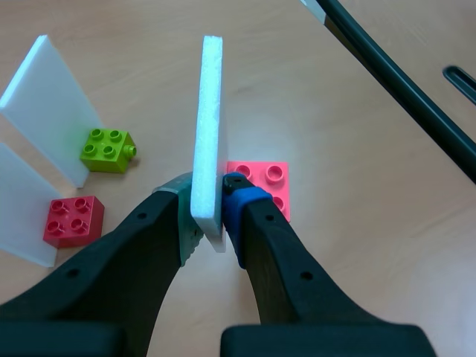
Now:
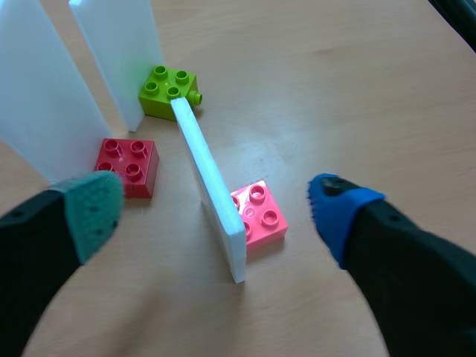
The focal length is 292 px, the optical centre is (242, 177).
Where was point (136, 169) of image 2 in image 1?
[80, 223]
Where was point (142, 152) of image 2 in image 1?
[85, 206]
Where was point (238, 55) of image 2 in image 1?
[169, 104]
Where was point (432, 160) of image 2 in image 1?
[337, 172]
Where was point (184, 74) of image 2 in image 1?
[116, 133]
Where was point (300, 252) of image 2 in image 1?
[227, 271]
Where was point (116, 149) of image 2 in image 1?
[62, 207]
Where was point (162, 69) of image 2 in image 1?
[98, 131]
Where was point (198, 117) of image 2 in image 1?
[136, 167]
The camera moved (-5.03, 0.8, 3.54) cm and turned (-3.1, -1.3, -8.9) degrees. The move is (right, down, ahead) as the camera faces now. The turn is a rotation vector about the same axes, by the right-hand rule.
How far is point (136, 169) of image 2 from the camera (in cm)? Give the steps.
Same point in image 1: (80, 223)
Lens distortion: small
With the camera's turn undone = (80, 223) rotated by (3.1, 1.3, 8.9) degrees = (85, 182)
Parallax in x = 85 - 136 = -51 px
Pixels from centre = 85 - 242 = -157 px
Depth = (focal length · move right - pixels from centre · move ahead) / parallax = (292 · (-5.03) - (-157) · 3.54) / (-51) = (-1468.76 - (-555.78)) / (-51) = -912.98 / (-51) = 17.9 cm
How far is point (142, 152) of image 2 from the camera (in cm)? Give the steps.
Same point in image 1: (85, 206)
Lens distortion: small
With the camera's turn undone = (85, 206) rotated by (3.1, 1.3, 8.9) degrees = (92, 166)
Parallax in x = 92 - 142 = -50 px
Pixels from centre = 92 - 242 = -150 px
Depth = (focal length · move right - pixels from centre · move ahead) / parallax = (292 · (-5.03) - (-150) · 3.54) / (-50) = (-1468.76 - (-531)) / (-50) = -937.76 / (-50) = 18.8 cm
